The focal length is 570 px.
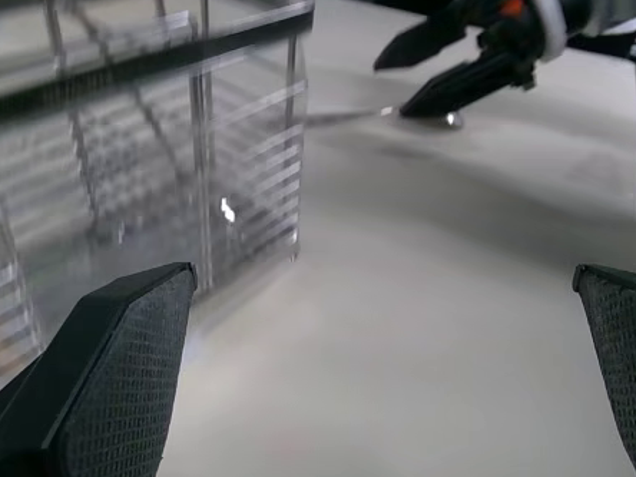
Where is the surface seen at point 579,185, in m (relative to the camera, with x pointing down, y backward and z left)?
(-0.038, -0.398, -0.186)

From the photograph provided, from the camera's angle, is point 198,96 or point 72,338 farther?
point 198,96

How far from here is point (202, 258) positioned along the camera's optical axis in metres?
0.257

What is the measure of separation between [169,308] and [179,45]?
0.373 ft

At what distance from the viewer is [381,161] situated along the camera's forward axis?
399 millimetres

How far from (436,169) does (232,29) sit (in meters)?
0.235

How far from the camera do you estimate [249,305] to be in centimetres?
28.2

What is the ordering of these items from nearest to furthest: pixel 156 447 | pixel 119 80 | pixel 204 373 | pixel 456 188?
pixel 156 447
pixel 119 80
pixel 204 373
pixel 456 188

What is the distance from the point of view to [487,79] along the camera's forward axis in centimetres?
38.4

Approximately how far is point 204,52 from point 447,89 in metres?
0.256

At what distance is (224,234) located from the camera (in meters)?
0.260

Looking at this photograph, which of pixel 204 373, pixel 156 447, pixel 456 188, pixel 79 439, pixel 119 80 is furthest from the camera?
pixel 456 188

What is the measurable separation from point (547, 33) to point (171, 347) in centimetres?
34.5

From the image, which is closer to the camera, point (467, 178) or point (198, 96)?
point (198, 96)

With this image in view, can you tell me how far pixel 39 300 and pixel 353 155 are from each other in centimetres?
24.9

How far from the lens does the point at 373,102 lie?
18.48 inches

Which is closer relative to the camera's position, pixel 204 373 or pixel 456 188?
pixel 204 373

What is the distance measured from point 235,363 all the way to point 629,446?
192 mm

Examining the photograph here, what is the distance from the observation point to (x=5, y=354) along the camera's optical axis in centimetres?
20.3

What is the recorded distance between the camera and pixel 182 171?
0.710 ft

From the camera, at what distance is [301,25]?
0.704 feet

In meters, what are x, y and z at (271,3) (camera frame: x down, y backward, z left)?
(-0.094, -0.227, 0.019)

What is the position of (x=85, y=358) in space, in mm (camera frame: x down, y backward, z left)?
(14, -66, 27)
